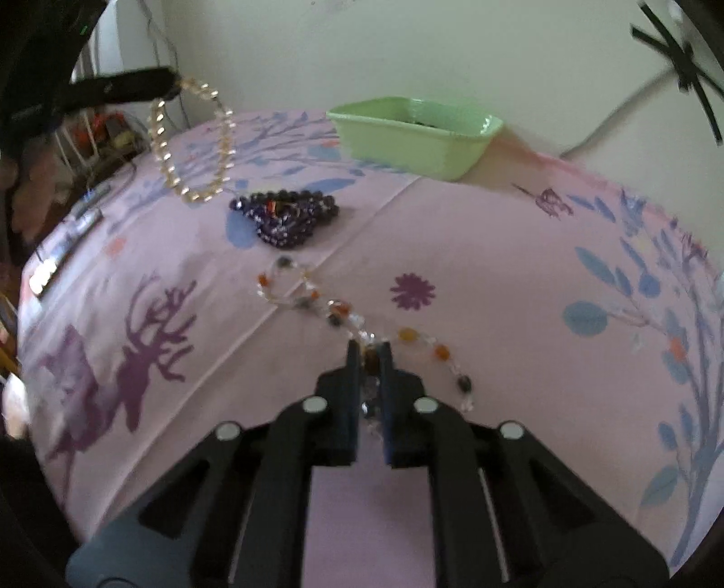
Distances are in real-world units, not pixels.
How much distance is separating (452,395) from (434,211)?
0.477 feet

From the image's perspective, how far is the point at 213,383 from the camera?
12.1cm

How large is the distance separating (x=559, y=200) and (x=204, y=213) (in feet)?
1.193

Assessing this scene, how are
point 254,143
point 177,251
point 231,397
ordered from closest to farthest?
point 231,397 → point 177,251 → point 254,143

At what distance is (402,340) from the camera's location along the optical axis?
13.6 cm

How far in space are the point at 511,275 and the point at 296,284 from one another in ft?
0.445

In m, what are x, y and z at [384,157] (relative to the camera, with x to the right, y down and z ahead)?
(0.018, -0.131, 0.264)

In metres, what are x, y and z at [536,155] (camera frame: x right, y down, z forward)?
(0.233, -0.179, 0.299)

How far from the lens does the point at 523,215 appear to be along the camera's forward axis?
0.211m

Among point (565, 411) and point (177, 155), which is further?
point (177, 155)

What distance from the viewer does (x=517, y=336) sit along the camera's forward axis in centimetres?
13.3

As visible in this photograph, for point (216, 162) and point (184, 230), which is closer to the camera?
point (184, 230)

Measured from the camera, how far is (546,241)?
0.187 m

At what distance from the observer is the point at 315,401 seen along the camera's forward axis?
79 mm

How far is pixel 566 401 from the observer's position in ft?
0.344

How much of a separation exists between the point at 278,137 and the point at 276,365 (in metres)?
0.370

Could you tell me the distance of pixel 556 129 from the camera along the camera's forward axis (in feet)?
0.854
